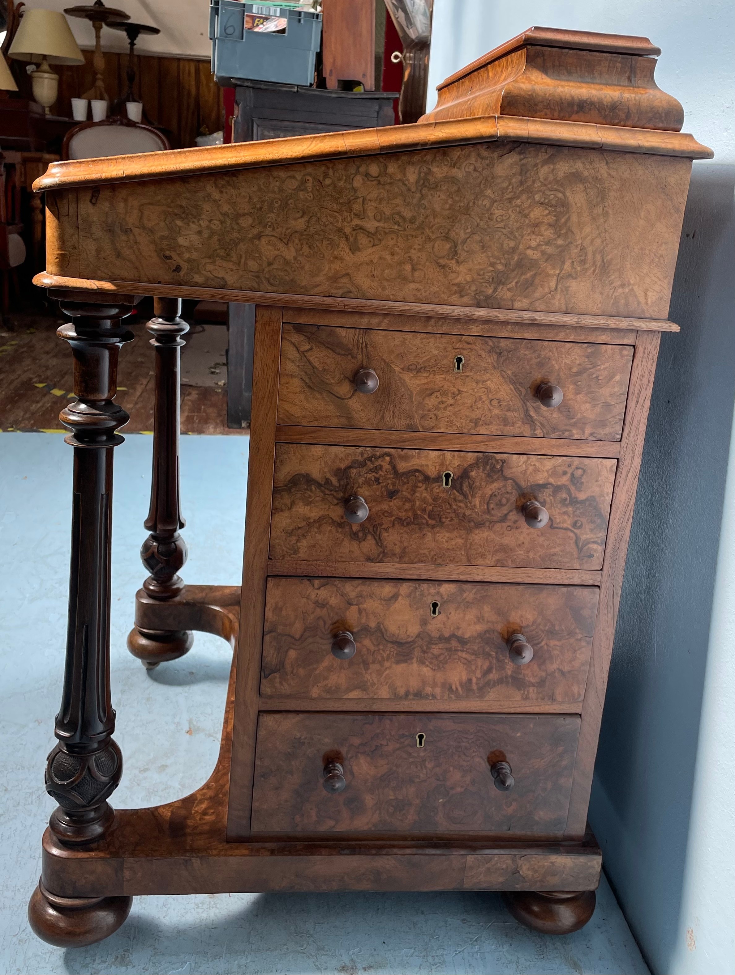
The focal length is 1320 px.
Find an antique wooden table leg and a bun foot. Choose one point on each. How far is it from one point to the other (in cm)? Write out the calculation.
Antique wooden table leg: at (87, 618), depth ≈ 119.9 cm
Bun foot: at (75, 917), depth ≈ 123.8 cm
Difference in the image plane ≈ 28.6 cm
Depth difference = 123.8 − 119.9 = 3.9 cm
Distance = √(difference in the image plane² + depth difference²) = √(28.6² + 3.9²) = 28.9 cm
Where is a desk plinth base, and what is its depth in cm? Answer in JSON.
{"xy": [283, 867], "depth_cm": 124.7}
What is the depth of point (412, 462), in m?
1.173
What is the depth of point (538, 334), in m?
1.151
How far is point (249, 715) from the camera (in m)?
1.221
